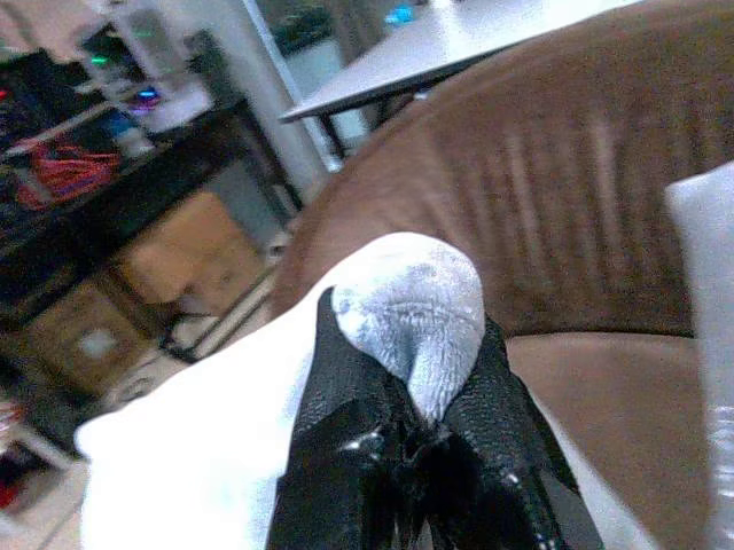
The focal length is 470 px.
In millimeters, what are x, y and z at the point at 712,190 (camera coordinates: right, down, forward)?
(311, -72, 416)

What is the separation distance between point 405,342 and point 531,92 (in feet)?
2.003

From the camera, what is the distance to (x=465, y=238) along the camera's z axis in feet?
2.130

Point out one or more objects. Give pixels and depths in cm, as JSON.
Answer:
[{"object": "grey cloth", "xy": [413, 315], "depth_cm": 6.7}]

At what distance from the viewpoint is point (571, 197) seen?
1.898ft

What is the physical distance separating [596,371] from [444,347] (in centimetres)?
61.2

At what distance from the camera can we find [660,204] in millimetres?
528

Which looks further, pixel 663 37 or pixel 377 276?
pixel 663 37

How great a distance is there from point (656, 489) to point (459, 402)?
1.674 ft

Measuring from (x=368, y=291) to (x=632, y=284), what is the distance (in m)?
0.607

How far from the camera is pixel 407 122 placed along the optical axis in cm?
67.6

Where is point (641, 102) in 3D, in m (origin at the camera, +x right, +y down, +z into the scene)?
(0.309, -0.190, 0.520)

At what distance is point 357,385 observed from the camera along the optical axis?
0.206 feet

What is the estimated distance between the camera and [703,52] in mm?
483

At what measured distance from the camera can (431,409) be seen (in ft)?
0.206

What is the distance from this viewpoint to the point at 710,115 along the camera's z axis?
18.93 inches

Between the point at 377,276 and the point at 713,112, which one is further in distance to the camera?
the point at 713,112

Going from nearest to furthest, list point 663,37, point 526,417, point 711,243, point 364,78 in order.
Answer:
point 526,417
point 711,243
point 663,37
point 364,78
